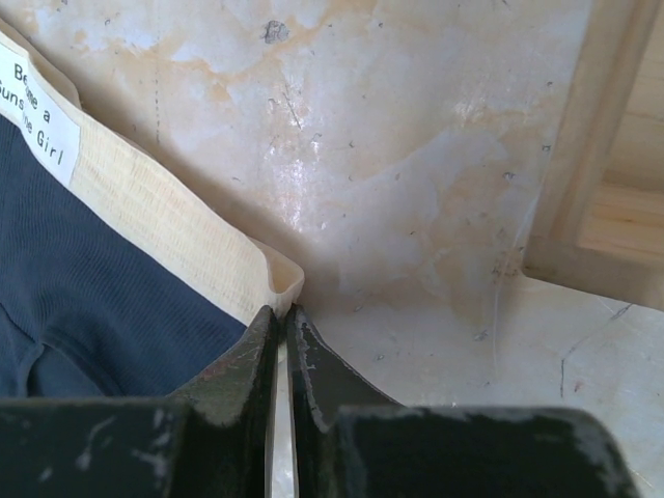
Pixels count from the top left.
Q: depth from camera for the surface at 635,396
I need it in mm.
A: Roughly 114 mm
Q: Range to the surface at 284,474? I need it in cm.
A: Roughly 18.1 cm
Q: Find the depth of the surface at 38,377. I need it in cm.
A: Roughly 24.0 cm
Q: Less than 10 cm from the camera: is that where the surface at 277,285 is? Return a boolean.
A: False
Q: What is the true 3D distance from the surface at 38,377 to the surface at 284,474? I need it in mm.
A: Roughly 160 mm
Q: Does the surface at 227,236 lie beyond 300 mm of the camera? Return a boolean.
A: False
